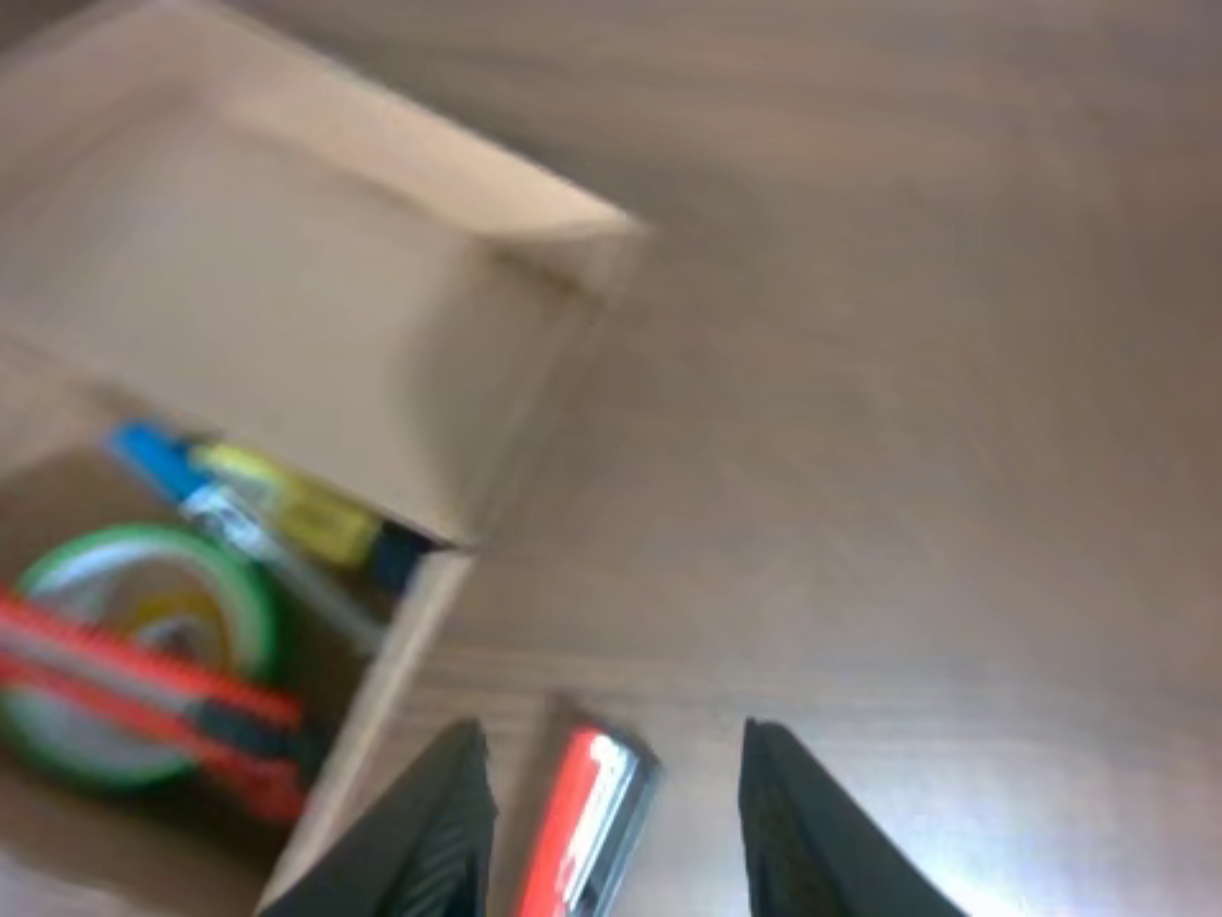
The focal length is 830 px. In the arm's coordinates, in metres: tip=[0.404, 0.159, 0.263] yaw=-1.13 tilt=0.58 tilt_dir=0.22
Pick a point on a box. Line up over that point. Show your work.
Box: at (182, 233)
Spot straight below the gripper: (533, 621)
Offset right in the image ~ -0.128 m
Offset up in the image ~ 0.137 m
Image right, in the arm's axes = (cos(yaw), sin(yaw)) = (cos(-1.13), sin(-1.13)) = (0.427, -0.904)
Image up, in the arm's axes = (-sin(yaw), cos(yaw)) = (0.904, 0.427)
Move = offset right * image right + offset up * image up = -0.128 * (0.427, -0.904) + 0.137 * (0.904, 0.427) = (0.069, 0.174) m
New position = tip + move = (0.404, 0.159) + (0.069, 0.174) = (0.473, 0.333) m
Distance to move = sqrt(0.069**2 + 0.174**2) = 0.187 m
Lined up already (within 0.02 m)? 0.187 >= 0.02, so no
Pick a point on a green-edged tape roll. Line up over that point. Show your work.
Green-edged tape roll: at (143, 582)
Spot straight below the gripper: (533, 621)
Offset right in the image ~ -0.156 m
Offset up in the image ~ 0.015 m
Image right, in the arm's axes = (cos(yaw), sin(yaw)) = (cos(-1.13), sin(-1.13)) = (0.427, -0.904)
Image up, in the arm's axes = (-sin(yaw), cos(yaw)) = (0.904, 0.427)
Move = offset right * image right + offset up * image up = -0.156 * (0.427, -0.904) + 0.015 * (0.904, 0.427) = (-0.053, 0.147) m
New position = tip + move = (0.404, 0.159) + (-0.053, 0.147) = (0.351, 0.306) m
Distance to move = sqrt((-0.053)**2 + 0.147**2) = 0.156 m
Lined up already (within 0.02 m)? 0.156 >= 0.02, so no
